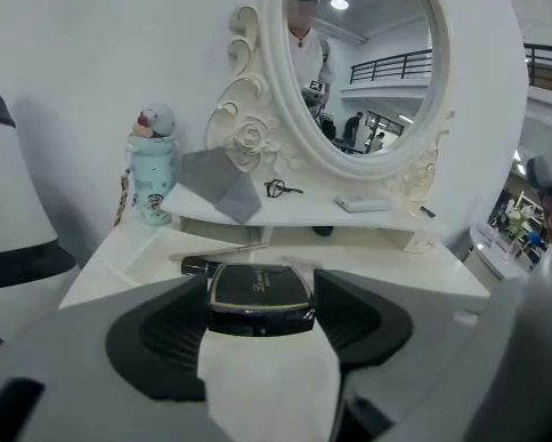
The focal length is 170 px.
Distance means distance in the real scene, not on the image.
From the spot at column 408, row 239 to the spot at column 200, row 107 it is 592 mm.
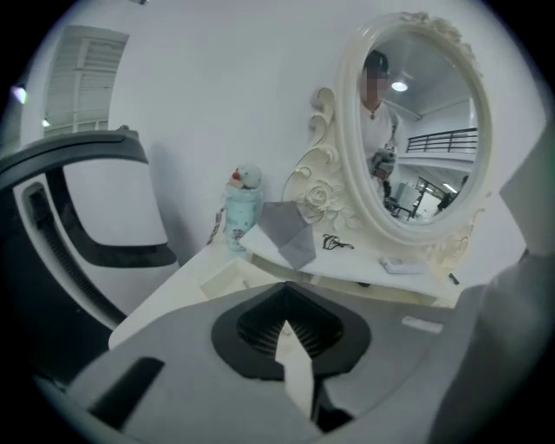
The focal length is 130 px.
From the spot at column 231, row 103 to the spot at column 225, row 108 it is 23 mm.
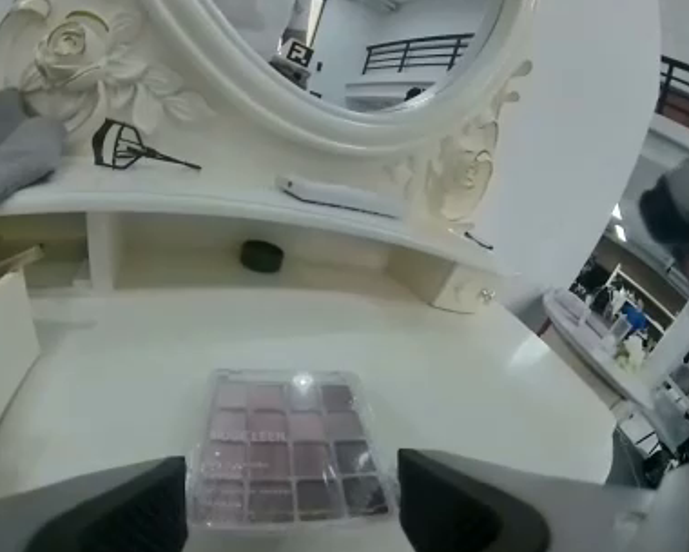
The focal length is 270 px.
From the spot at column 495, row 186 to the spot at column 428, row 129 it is 213 mm.
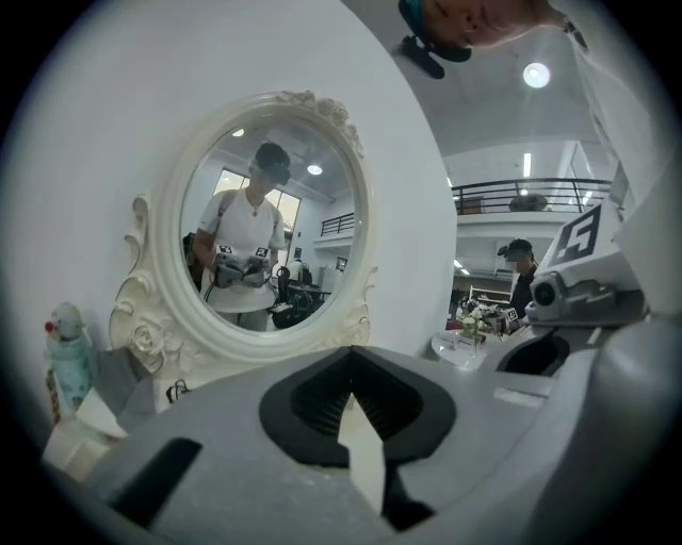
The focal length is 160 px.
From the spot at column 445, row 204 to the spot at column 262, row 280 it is 1456 mm.
